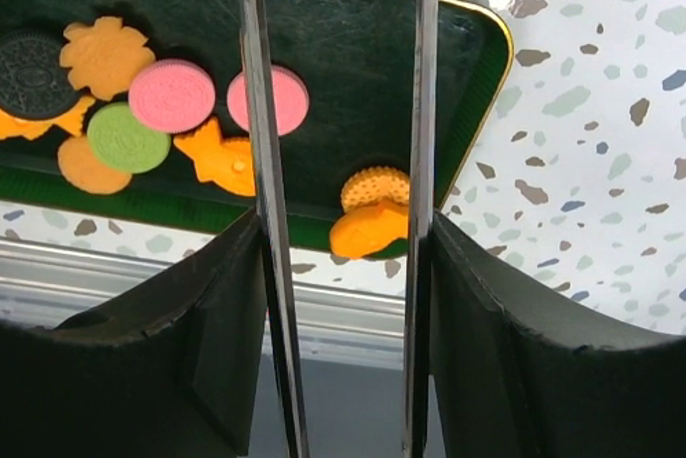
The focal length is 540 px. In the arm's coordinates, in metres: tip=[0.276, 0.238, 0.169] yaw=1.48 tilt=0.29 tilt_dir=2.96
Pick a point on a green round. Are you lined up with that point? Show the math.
Green round: pixel (126, 145)
Spot straight below the gripper: (338, 20)
Error right in the image: about -0.121 m
Error up in the image: about -0.068 m
Image right, in the arm's axes = (cos(yaw), sin(yaw)) = (cos(1.48), sin(1.48)) = (0.091, 0.996)
Image up, in the arm's axes = (-sin(yaw), cos(yaw)) = (-0.996, 0.091)
Move = error right * image right + error up * image up = -0.121 * (0.091, 0.996) + (-0.068) * (-0.996, 0.091) = (0.057, -0.127) m
Goal = tip + move = (0.276, 0.238) + (0.057, -0.127) = (0.333, 0.111) m
Distance to move = sqrt(0.057^2 + (-0.127)^2) = 0.139 m
Lined up (within 0.02 m)? 0.139 >= 0.02, so no
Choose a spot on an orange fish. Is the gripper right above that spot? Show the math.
Orange fish: pixel (223, 160)
Spot straight below the gripper: (338, 20)
Error right in the image: about -0.067 m
Error up in the image: about -0.079 m
Image right, in the arm's axes = (cos(yaw), sin(yaw)) = (cos(1.48), sin(1.48)) = (0.091, 0.996)
Image up, in the arm's axes = (-sin(yaw), cos(yaw)) = (-0.996, 0.091)
Move = error right * image right + error up * image up = -0.067 * (0.091, 0.996) + (-0.079) * (-0.996, 0.091) = (0.073, -0.074) m
Goal = tip + move = (0.276, 0.238) + (0.073, -0.074) = (0.349, 0.164) m
Distance to move = sqrt(0.073^2 + (-0.074)^2) = 0.104 m
Lined up (within 0.02 m)? 0.104 >= 0.02, so no
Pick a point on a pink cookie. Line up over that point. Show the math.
Pink cookie: pixel (171, 97)
Spot straight below the gripper: (338, 20)
Error right in the image: about -0.089 m
Error up in the image: about -0.036 m
Image right, in the arm's axes = (cos(yaw), sin(yaw)) = (cos(1.48), sin(1.48)) = (0.091, 0.996)
Image up, in the arm's axes = (-sin(yaw), cos(yaw)) = (-0.996, 0.091)
Move = error right * image right + error up * image up = -0.089 * (0.091, 0.996) + (-0.036) * (-0.996, 0.091) = (0.028, -0.092) m
Goal = tip + move = (0.276, 0.238) + (0.028, -0.092) = (0.304, 0.146) m
Distance to move = sqrt(0.028^2 + (-0.092)^2) = 0.096 m
Already lined up (within 0.02 m)? 0.096 >= 0.02, so no
